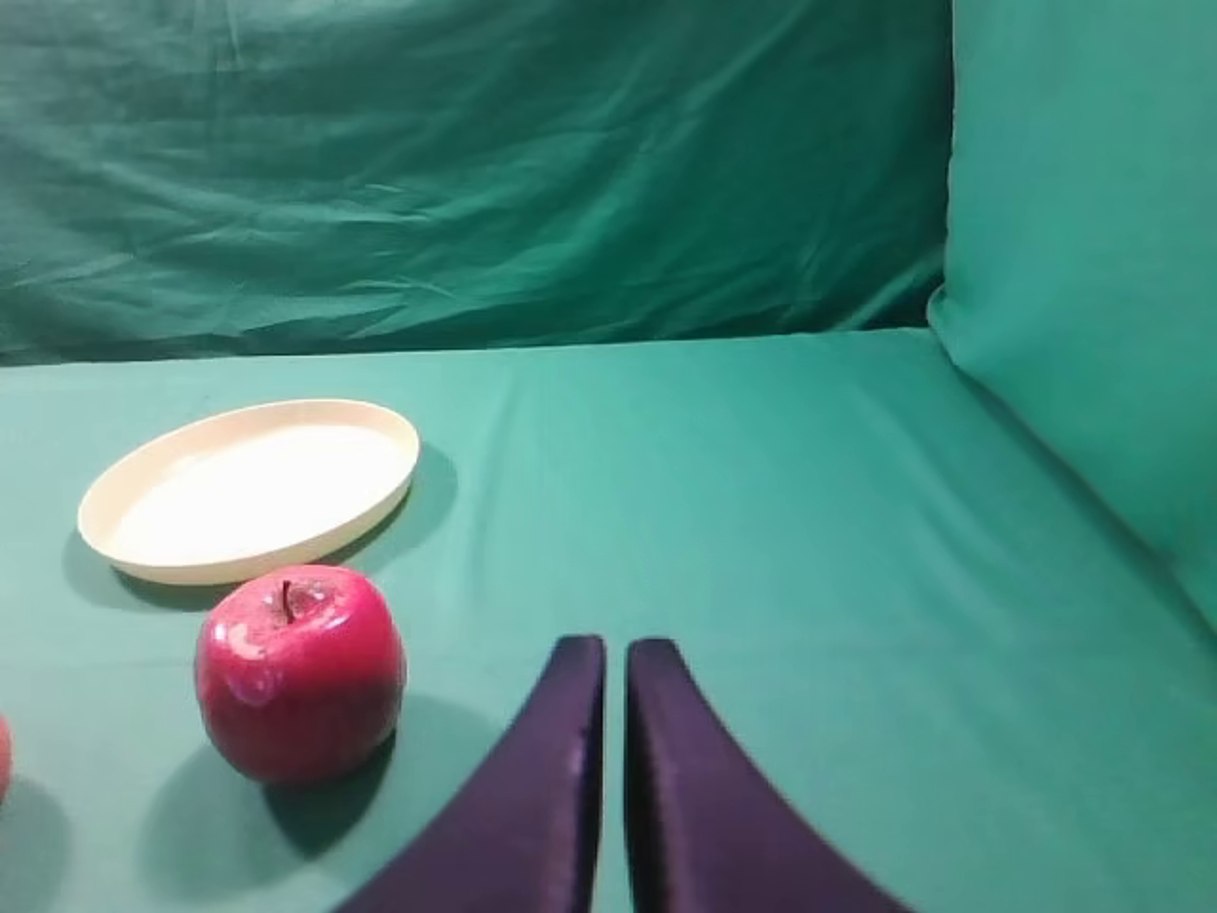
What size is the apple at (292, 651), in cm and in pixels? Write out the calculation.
Physical size ≈ 7.9 cm
Endpoints: (267, 575), (334, 775)
Apparent size = √((334 − 267)² + (775 − 575)²) = 211 px
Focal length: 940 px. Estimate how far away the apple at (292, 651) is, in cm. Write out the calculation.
Distance = focal length × physical size / apparent size = 940 × 7.9 / 211 = 35.2 cm
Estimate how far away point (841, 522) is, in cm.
49.0
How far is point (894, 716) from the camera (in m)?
0.37
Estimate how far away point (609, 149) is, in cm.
69.8
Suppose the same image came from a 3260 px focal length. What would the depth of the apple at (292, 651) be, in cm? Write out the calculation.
Distance = focal length × physical size / apparent size = 3260 × 7.9 / 211 = 122.1 cm
